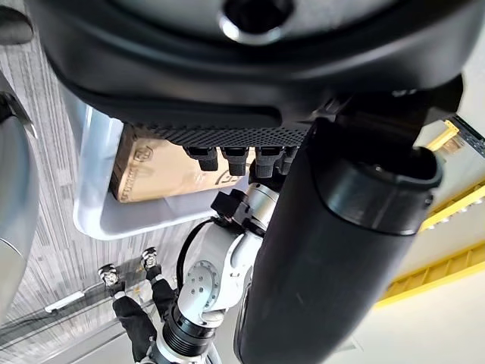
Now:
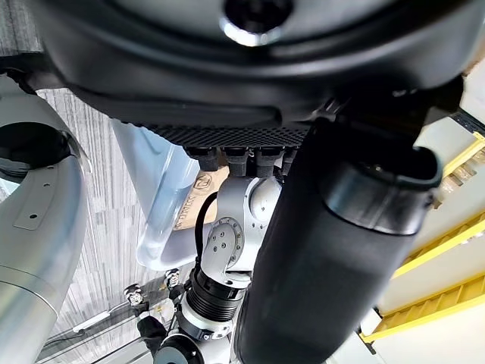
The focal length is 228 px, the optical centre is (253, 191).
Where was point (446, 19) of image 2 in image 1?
on the gripper
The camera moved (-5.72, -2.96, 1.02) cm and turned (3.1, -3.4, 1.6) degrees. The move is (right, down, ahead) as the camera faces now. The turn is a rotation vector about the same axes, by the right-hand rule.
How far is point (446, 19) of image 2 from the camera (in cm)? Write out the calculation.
Match in image 1: it moves with the camera, so can't triangulate
Depth by eye ≈ 3.7 cm
